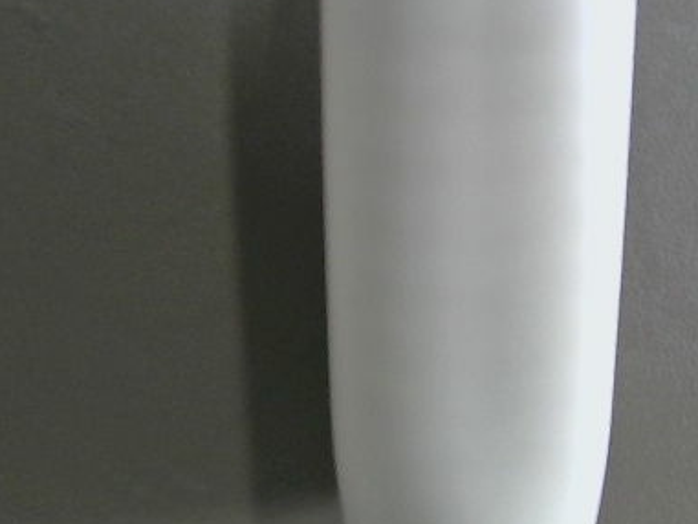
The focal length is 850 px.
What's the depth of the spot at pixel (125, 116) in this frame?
16.8 centimeters
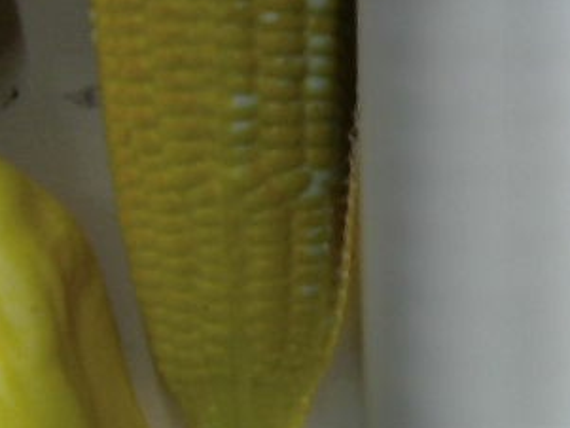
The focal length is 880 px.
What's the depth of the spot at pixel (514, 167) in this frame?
10.3 centimeters
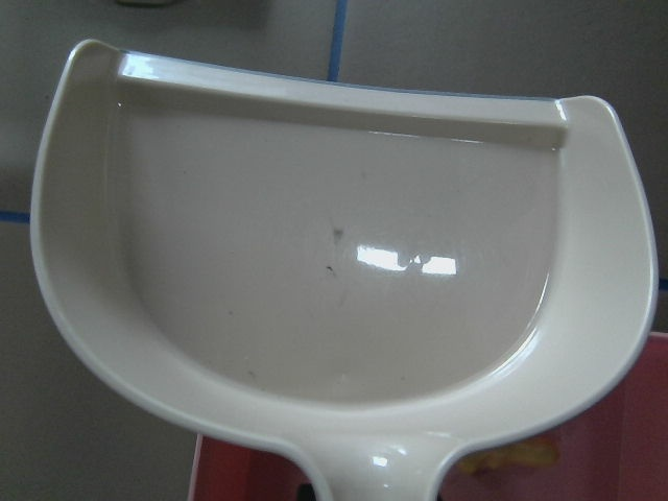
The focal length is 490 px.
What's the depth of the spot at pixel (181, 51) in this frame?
47.9 centimeters
